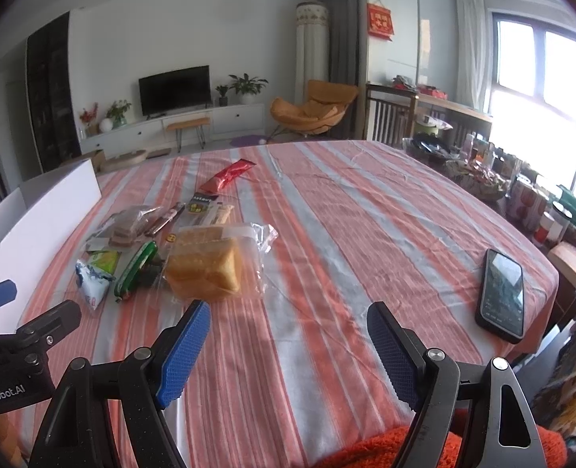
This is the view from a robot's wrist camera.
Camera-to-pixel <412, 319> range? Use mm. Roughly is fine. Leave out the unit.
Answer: 215
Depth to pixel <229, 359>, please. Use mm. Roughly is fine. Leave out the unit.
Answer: 185
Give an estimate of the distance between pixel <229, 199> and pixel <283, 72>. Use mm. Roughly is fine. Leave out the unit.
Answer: 2822
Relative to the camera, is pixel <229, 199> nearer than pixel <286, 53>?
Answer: yes
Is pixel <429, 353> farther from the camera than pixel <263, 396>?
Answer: no
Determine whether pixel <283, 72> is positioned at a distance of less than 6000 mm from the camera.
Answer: yes
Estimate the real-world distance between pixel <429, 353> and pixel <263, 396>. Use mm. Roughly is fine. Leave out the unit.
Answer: 141
